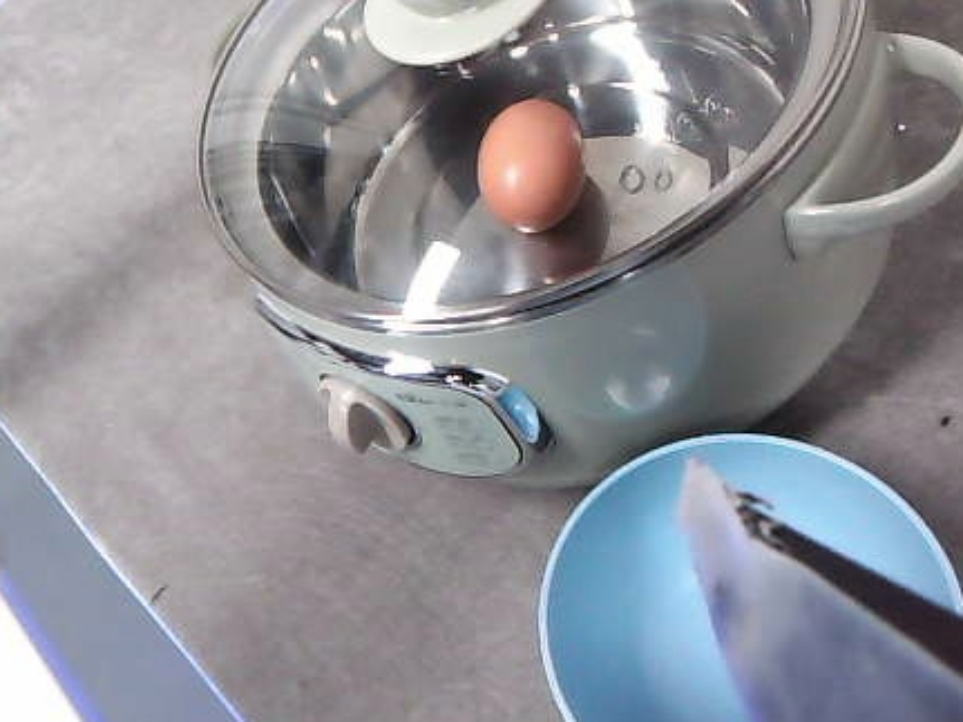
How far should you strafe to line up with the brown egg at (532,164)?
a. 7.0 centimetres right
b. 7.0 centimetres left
a.
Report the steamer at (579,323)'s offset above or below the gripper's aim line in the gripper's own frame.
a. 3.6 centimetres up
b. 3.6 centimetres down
b.
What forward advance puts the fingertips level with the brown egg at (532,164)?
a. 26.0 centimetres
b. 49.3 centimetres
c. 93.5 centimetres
a.
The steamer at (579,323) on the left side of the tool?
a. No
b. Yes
a.
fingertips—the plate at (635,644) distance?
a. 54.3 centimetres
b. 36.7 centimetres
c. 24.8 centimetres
c.
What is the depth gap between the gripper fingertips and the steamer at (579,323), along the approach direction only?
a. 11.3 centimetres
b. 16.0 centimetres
b.
